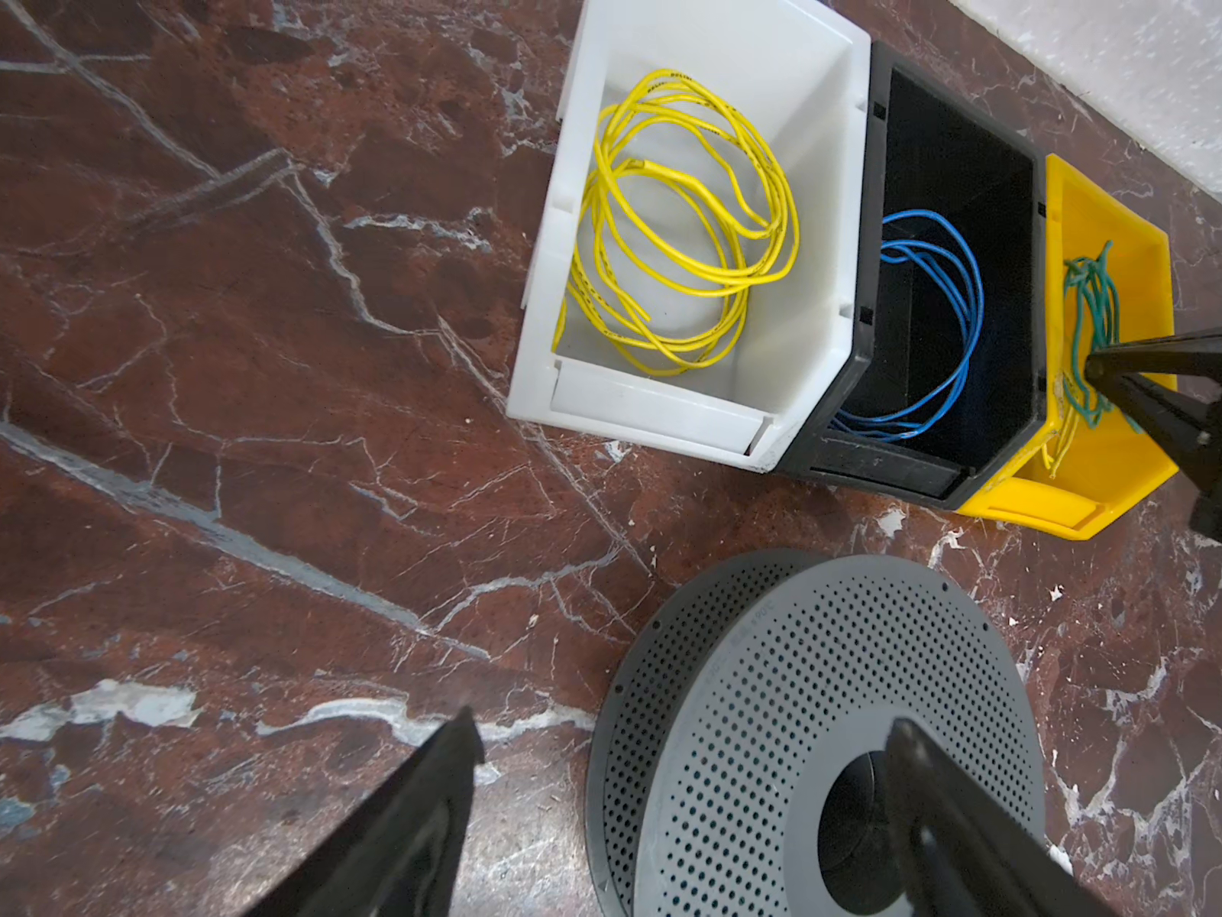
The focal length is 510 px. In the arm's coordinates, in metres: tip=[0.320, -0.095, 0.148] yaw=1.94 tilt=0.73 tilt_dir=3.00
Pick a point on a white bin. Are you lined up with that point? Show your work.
White bin: at (740, 48)
Spot straight below the gripper: (541, 635)
Gap right in the image ≈ 0.067 m
Gap up in the image ≈ 0.238 m
Image right, in the arm's axes = (cos(yaw), sin(yaw)) = (cos(1.94), sin(1.94)) = (-0.361, 0.933)
Image up, in the arm's axes = (-sin(yaw), cos(yaw)) = (-0.933, -0.361)
Move = gap right · image right + gap up · image up = 0.067 · (-0.361, 0.933) + 0.238 · (-0.933, -0.361) = (-0.246, -0.023) m
Goal = tip + move = (0.320, -0.095) + (-0.246, -0.023) = (0.074, -0.118) m
Distance to move = √((-0.246)² + (-0.023)²) = 0.247 m
Lined up (within 0.02 m)? 0.247 ≥ 0.02, so no
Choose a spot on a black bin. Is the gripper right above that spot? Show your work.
Black bin: at (956, 159)
Spot straight below the gripper: (541, 635)
Gap right in the image ≈ 0.197 m
Gap up in the image ≈ 0.224 m
Image right, in the arm's axes = (cos(yaw), sin(yaw)) = (cos(1.94), sin(1.94)) = (-0.361, 0.933)
Image up, in the arm's axes = (-sin(yaw), cos(yaw)) = (-0.933, -0.361)
Move = gap right · image right + gap up · image up = 0.197 · (-0.361, 0.933) + 0.224 · (-0.933, -0.361) = (-0.280, 0.103) m
Goal = tip + move = (0.320, -0.095) + (-0.280, 0.103) = (0.040, 0.008) m
Distance to move = √((-0.280)² + 0.103²) = 0.298 m
Lined up (within 0.02 m)? 0.298 ≥ 0.02, so no
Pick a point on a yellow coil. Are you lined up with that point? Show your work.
Yellow coil: at (677, 361)
Spot straight below the gripper: (541, 635)
Gap right in the image ≈ 0.056 m
Gap up in the image ≈ 0.115 m
Image right, in the arm's axes = (cos(yaw), sin(yaw)) = (cos(1.94), sin(1.94)) = (-0.361, 0.933)
Image up, in the arm's axes = (-sin(yaw), cos(yaw)) = (-0.933, -0.361)
Move = gap right · image right + gap up · image up = 0.056 · (-0.361, 0.933) + 0.115 · (-0.933, -0.361) = (-0.128, 0.011) m
Goal = tip + move = (0.320, -0.095) + (-0.128, 0.011) = (0.192, -0.084) m
Distance to move = √((-0.128)² + 0.011²) = 0.128 m
Lined up (within 0.02 m)? 0.128 ≥ 0.02, so no
